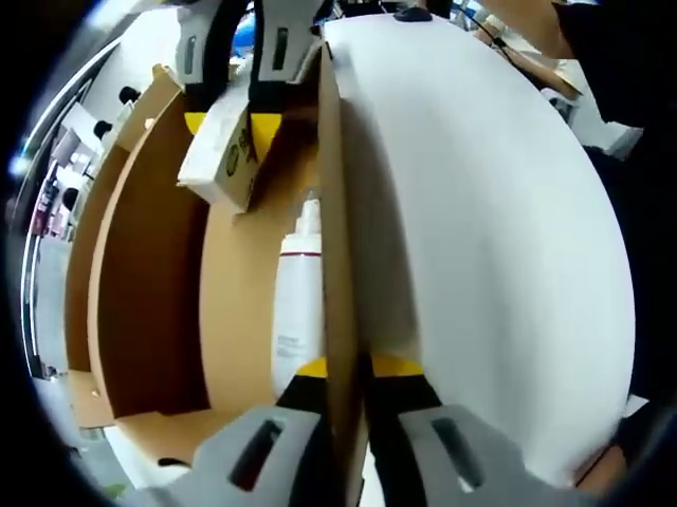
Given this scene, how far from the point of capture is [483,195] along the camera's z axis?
0.462 feet

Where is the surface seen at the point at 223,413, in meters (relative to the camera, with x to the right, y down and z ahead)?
(-0.102, 0.123, 0.118)

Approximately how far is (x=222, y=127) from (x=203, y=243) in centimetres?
11.1

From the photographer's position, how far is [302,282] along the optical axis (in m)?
0.11

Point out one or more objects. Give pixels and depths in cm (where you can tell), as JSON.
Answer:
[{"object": "white tube", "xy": [297, 307], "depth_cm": 10.9}, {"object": "white table", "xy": [498, 231], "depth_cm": 13.2}, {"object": "open brown shoe box", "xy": [148, 296]}, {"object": "small white carton", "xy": [219, 158], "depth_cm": 9.9}]

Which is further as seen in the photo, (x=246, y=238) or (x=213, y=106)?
(x=246, y=238)

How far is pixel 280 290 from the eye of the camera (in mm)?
114

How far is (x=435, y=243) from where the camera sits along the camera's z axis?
138mm

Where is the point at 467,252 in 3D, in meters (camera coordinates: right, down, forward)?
(0.073, -0.002, 0.133)

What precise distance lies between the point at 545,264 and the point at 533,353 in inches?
2.52

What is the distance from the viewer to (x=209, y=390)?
0.427 feet

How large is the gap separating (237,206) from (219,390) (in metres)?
0.14

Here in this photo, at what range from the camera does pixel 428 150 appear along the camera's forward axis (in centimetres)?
15.9

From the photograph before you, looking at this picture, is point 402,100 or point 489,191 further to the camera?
point 402,100

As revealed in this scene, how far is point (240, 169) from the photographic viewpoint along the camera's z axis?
129 millimetres

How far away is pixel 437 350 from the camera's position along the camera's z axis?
120 millimetres

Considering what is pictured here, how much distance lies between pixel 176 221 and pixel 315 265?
0.482ft

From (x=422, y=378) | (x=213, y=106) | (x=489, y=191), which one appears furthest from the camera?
(x=489, y=191)
